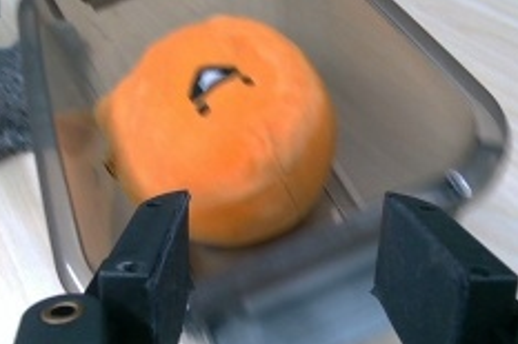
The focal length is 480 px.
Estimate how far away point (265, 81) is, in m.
0.227
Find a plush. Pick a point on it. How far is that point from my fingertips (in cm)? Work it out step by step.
Where the fingertips would meet: pixel (275, 230), depth ~ 11.2 cm
Plush: pixel (223, 136), depth ~ 21.6 cm
Forward = object depth - fingertip depth = 21.6 - 11.2 = 10.4 cm
Right of the fingertips ~ -1.5 cm
Down from the fingertips ~ -3.4 cm
Distance = sqrt(forward**2 + right**2 + down**2) = sqrt(10.4**2 + (-1.5)**2 + (-3.4)**2) = 11.0 cm
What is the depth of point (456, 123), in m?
0.183
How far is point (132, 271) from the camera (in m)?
0.073
